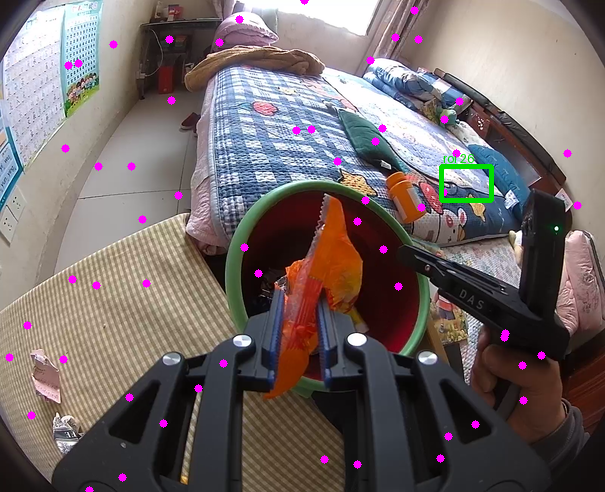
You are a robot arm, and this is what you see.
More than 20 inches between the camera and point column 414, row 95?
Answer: yes
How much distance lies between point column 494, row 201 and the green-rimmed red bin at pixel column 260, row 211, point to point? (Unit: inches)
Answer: 48.5
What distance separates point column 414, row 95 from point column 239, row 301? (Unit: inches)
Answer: 75.0
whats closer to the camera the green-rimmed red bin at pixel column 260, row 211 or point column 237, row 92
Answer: green-rimmed red bin at pixel column 260, row 211
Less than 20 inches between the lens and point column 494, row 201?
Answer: no
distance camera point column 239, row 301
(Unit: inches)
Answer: 7.8
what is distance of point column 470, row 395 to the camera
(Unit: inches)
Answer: 1.7
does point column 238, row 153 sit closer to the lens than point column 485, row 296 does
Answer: no
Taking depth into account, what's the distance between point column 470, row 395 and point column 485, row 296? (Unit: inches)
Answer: 3.6
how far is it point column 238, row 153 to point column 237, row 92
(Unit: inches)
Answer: 15.4
